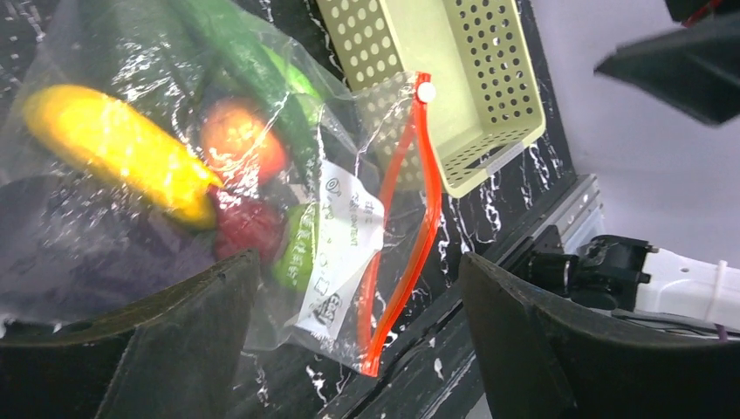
**If this image were displayed normally, would the green cucumber at pixel <211, 19> show up on the left or right half?**
left

**Would a person facing the camera need to reach to their right to get the green cucumber at pixel <211, 19>?**
yes

**Does a band rising from the image's bottom edge touch the green round fruit at pixel <291, 266> before it touches the green cucumber at pixel <211, 19>?**
yes

